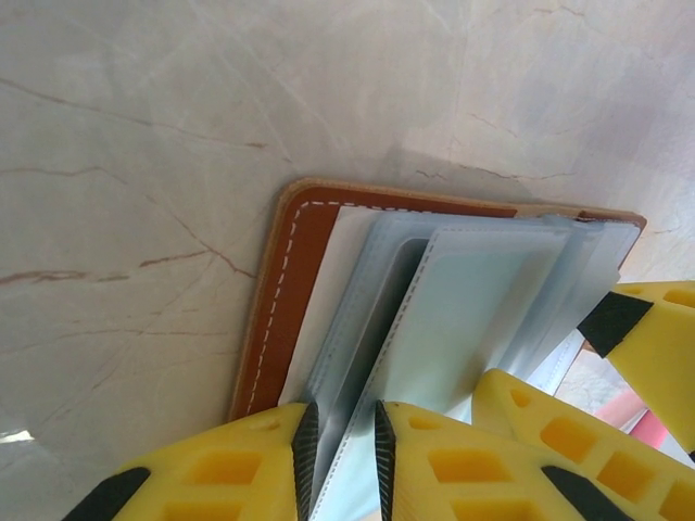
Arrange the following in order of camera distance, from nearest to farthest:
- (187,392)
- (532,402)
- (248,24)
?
(248,24), (187,392), (532,402)

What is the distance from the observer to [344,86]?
0.064 meters

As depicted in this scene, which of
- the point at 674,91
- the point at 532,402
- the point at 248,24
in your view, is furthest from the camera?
the point at 674,91

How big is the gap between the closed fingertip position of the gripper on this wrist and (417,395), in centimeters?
2.2

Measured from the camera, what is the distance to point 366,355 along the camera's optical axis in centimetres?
8.9

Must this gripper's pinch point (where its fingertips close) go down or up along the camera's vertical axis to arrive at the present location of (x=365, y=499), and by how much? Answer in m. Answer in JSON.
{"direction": "down", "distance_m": 0.033}

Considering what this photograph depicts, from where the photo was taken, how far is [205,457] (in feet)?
0.226

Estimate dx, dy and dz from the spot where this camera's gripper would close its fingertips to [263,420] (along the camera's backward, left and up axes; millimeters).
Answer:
(14, 15, 6)

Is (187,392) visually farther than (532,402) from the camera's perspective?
No

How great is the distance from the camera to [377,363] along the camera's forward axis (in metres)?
0.088

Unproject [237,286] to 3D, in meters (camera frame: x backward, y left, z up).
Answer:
(-0.071, 0.017, -0.004)

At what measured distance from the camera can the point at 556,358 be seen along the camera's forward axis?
16.6 cm

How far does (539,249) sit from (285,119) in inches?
2.96

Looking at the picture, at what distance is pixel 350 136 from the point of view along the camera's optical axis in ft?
0.227

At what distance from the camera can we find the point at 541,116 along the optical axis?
0.096 m

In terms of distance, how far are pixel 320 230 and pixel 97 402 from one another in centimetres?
4.5

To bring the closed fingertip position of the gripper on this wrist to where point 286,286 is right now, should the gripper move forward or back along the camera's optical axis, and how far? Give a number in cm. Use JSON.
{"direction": "back", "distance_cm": 2.0}

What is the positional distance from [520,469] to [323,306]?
0.041m

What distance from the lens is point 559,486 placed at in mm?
58

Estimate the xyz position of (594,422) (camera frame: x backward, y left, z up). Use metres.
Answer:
(-0.096, -0.057, -0.037)

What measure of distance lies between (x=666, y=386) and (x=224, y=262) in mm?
154

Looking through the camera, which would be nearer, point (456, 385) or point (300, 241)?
point (300, 241)

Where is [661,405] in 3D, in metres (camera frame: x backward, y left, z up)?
(-0.145, -0.110, -0.049)

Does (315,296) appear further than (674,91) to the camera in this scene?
No

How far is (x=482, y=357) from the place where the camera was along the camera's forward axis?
0.386ft

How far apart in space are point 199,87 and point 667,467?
0.109 m
